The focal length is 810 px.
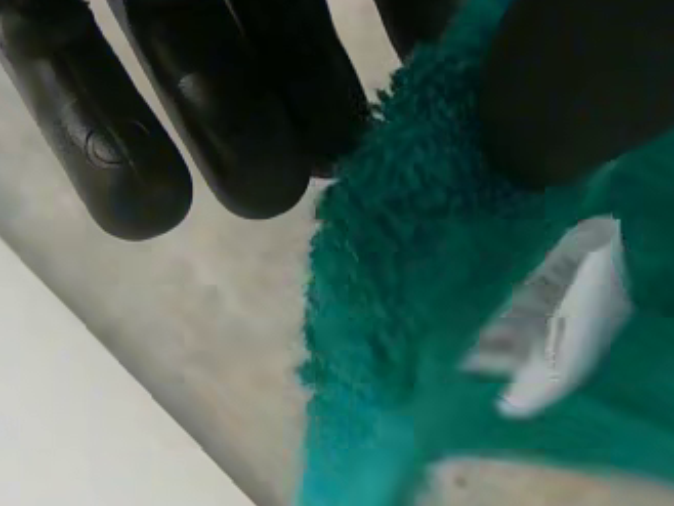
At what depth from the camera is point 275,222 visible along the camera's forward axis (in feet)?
2.126

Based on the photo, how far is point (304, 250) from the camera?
639 mm

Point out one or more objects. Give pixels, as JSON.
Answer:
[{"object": "white label", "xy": [558, 322]}]

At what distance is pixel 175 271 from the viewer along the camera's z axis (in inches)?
26.99

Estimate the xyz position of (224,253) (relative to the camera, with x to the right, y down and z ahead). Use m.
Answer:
(-0.093, 0.000, 0.668)

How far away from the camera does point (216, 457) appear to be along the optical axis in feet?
2.182

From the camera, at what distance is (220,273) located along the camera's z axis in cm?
66.9

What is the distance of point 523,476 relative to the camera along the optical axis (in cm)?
56.4

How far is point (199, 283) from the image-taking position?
676 millimetres

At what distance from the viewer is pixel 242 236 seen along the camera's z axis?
0.661m
